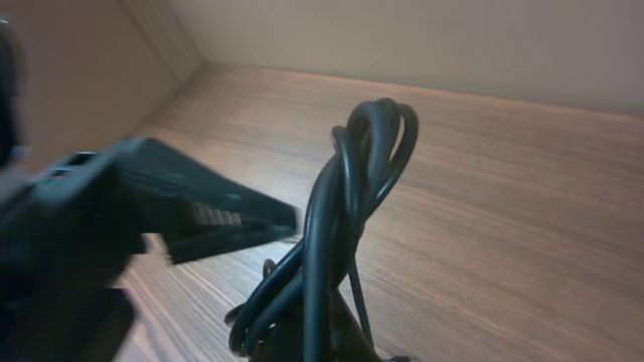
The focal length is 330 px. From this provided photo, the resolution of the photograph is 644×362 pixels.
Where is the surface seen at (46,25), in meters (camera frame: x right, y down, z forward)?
(-0.598, -0.341, 0.711)

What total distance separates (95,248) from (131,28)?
915 mm

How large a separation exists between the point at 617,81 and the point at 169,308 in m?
0.76

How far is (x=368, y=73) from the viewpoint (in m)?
0.71

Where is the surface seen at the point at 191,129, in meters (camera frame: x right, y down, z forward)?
(-0.320, -0.129, 0.822)

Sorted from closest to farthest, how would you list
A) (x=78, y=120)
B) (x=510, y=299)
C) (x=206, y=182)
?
(x=206, y=182) → (x=510, y=299) → (x=78, y=120)

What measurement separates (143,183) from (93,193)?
18 millimetres

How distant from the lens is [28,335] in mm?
107

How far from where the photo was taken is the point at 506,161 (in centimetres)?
49.4

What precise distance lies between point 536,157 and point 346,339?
1.746ft

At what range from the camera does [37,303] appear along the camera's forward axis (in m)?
0.11

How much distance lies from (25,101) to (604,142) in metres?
1.09

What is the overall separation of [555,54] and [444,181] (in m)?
0.25

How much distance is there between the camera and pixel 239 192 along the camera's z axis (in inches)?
5.42

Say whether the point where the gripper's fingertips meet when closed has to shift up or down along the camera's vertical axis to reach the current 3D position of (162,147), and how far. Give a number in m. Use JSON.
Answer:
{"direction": "up", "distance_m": 0.050}

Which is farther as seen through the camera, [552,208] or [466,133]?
[466,133]

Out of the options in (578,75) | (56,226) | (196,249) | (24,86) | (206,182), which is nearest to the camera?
(56,226)

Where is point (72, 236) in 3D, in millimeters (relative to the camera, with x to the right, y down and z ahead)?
(-88, 20, 116)

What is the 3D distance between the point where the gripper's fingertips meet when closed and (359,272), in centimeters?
38.5

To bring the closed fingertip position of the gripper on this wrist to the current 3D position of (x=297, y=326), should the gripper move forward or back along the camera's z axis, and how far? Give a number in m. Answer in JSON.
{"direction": "back", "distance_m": 0.024}

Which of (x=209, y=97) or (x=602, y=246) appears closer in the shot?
(x=602, y=246)

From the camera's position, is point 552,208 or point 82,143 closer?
point 552,208

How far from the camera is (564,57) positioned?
48.3 centimetres

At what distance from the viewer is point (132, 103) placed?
0.89 metres

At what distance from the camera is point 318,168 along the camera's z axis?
1.995 feet

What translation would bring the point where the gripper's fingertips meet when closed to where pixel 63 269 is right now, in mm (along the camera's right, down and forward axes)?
(-89, -3, 19)

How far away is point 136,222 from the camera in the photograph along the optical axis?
0.496ft
